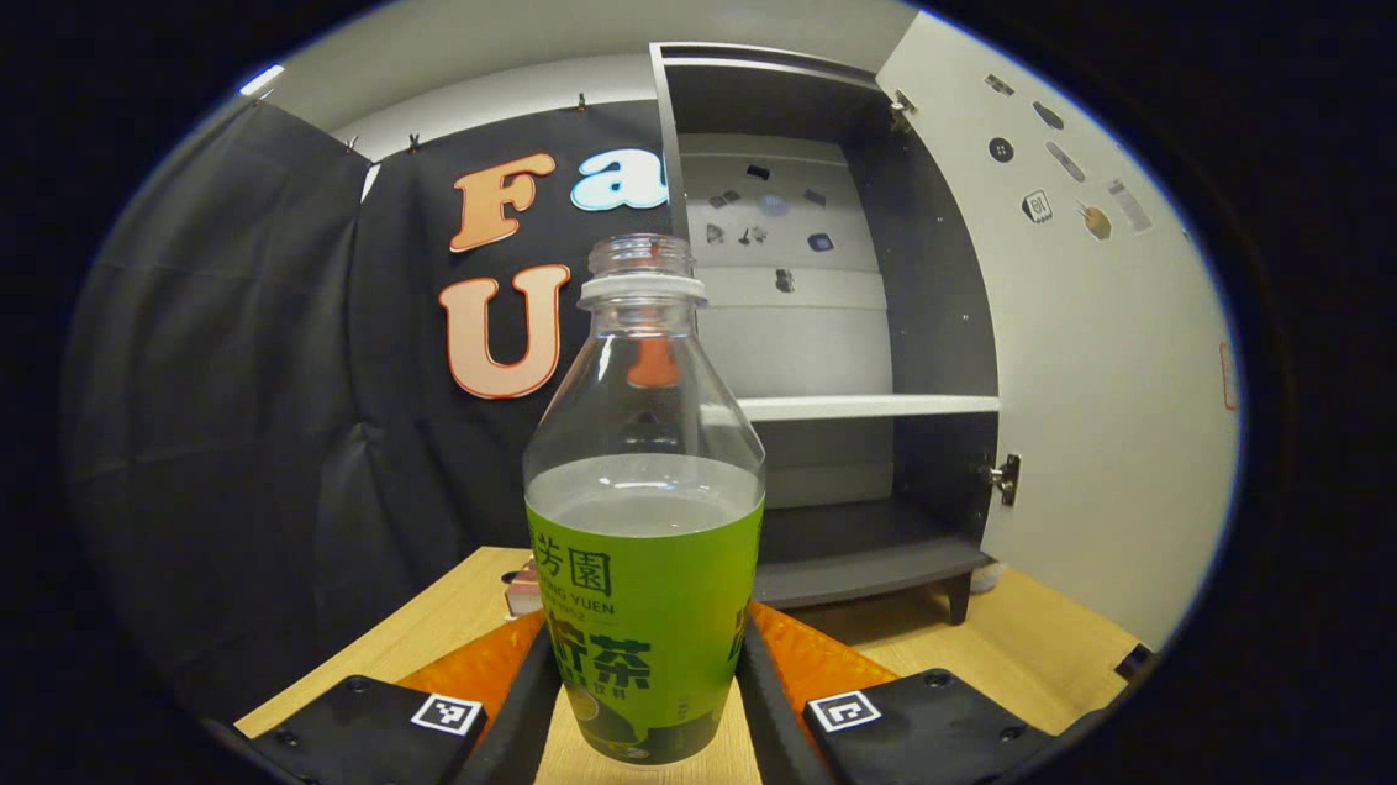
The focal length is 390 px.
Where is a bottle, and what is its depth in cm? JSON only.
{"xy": [644, 449], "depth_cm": 8.6}
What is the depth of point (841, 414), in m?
0.311
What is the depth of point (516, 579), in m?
0.404
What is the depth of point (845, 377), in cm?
58.9
